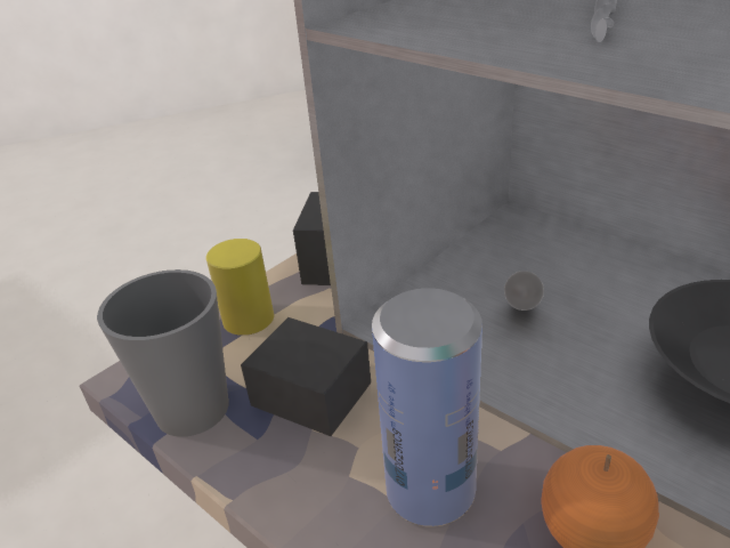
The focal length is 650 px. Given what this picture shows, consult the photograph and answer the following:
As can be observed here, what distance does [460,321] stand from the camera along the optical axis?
304 mm

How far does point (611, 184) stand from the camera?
22.08 inches

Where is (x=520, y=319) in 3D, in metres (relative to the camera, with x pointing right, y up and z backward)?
(0.121, -0.035, -0.498)

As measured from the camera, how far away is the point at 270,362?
430 mm

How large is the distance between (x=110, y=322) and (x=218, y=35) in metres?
2.36

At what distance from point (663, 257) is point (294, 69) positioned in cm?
237.4

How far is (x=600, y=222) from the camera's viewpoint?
1.925ft

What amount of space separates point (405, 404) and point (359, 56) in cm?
22.9

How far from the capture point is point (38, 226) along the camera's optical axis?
1.95 meters

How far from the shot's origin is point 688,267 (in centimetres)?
53.5

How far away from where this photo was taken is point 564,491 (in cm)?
32.4

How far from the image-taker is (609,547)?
31.1 centimetres

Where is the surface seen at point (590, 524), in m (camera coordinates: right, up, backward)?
(0.110, -0.123, -0.312)

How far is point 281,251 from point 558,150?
123.2 centimetres

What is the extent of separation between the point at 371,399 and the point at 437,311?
0.521 feet

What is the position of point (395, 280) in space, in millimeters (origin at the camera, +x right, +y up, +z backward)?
(25, -5, -539)

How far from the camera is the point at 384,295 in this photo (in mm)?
534
